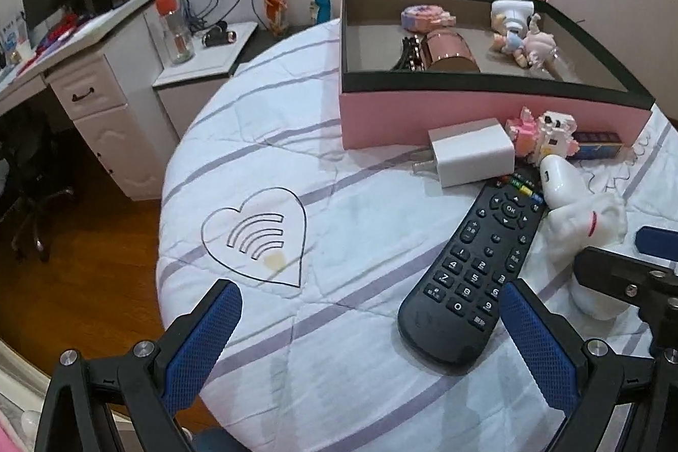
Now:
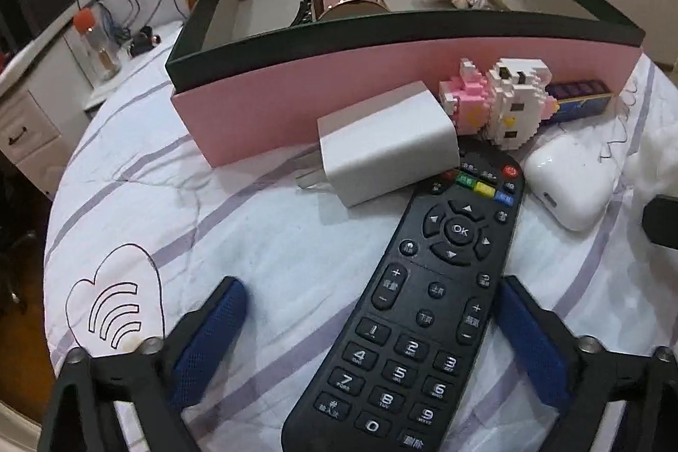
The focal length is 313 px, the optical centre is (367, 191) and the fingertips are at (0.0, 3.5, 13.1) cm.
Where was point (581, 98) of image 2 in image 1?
[597, 143]
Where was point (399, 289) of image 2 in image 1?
[476, 233]
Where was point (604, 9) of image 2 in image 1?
[630, 80]
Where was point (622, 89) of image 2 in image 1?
[634, 142]
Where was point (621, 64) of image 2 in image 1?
[634, 123]
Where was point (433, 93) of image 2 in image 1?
[502, 126]
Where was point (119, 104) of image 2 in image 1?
[249, 87]
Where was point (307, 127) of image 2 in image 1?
[419, 134]
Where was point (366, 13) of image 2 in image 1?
[467, 69]
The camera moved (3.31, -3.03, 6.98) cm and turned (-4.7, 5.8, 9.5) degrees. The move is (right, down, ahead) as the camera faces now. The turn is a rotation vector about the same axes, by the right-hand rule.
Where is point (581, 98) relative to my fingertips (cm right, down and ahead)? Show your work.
Same point in image 1: (597, 143)
Lens distortion: too large to triangulate
Depth by eye: about 14.5 cm
Right of the camera: about 12.5 cm
Down from the camera: about -5.4 cm
From the fingertips = (right, down, depth) - fingertips = (12.5, -5.4, 14.5) - (0.0, 3.5, 13.1) = (12.5, -8.9, 1.4) cm
Between the fingers? no
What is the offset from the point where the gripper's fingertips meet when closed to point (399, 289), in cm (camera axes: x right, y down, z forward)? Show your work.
Same point in image 1: (476, 233)
Lens distortion: small
Without the rotation = (476, 233) rotated by (4.7, -5.8, -9.5) degrees = (444, 191)
Disparity in y = 191 - 289 = -98 px
Pixels from centre = 191 - 191 = 0 px
Depth = (focal length * move down - pixels from centre * move ahead) / disparity = (313 * (-3.03) - 0 * 6.98) / (-98) = (-948.39 - 0) / (-98) = -948.39 / (-98) = 9.7 cm
Right of the camera = (x - centre x) * depth / focal length = (399 - 367) * 9.7 / 313 = 1.0 cm
Down from the camera = (y - centre y) * depth / focal length = (289 - 191) * 9.7 / 313 = 3.0 cm
From the fingertips = (right, down, depth) - fingertips = (1.0, 3.0, 9.7) - (0.0, 3.5, 13.1) = (1.0, -0.5, -3.4) cm
Between the fingers? maybe
